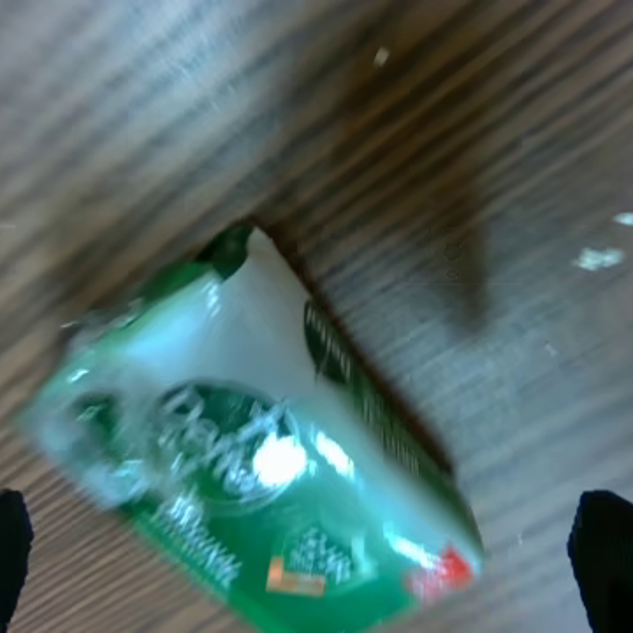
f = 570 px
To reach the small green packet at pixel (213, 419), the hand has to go left.
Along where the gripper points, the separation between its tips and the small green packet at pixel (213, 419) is 1.0 cm.
